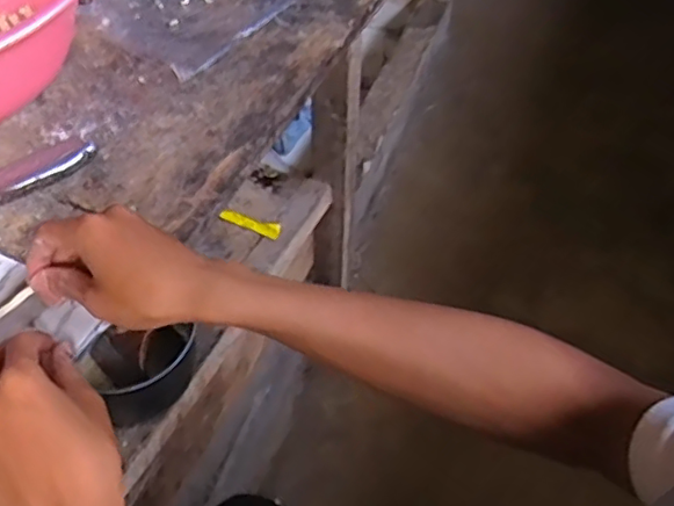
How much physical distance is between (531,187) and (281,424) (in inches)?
35.69

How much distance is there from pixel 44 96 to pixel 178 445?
1.528 ft

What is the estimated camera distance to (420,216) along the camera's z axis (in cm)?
176.6

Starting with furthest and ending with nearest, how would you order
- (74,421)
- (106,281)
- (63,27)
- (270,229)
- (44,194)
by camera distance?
(270,229)
(63,27)
(44,194)
(106,281)
(74,421)

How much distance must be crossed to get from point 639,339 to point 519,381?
4.679 ft

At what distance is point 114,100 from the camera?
617mm

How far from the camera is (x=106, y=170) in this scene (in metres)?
0.553

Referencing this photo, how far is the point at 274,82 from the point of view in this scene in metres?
0.646

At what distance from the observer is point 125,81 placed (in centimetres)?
63.5

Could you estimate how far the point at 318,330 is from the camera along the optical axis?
390 millimetres

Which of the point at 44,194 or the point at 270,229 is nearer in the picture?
the point at 44,194

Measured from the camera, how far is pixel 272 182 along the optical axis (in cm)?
105.8

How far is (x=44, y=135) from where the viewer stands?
22.79 inches

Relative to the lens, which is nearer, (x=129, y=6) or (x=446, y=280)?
(x=129, y=6)

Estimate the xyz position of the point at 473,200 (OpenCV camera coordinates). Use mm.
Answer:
(339, -138, 1752)

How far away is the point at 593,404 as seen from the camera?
0.386 m

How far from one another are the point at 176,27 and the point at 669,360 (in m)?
1.445

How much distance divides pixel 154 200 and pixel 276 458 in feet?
2.812

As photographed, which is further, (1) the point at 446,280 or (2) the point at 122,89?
(1) the point at 446,280

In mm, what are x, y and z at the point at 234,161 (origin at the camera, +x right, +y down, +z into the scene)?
(-90, -79, 565)

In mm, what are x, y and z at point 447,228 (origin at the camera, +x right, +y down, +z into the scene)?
(271, -67, 1747)

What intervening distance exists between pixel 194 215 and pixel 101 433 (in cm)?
21.7

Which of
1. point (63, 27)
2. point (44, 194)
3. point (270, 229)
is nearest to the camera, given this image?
point (44, 194)
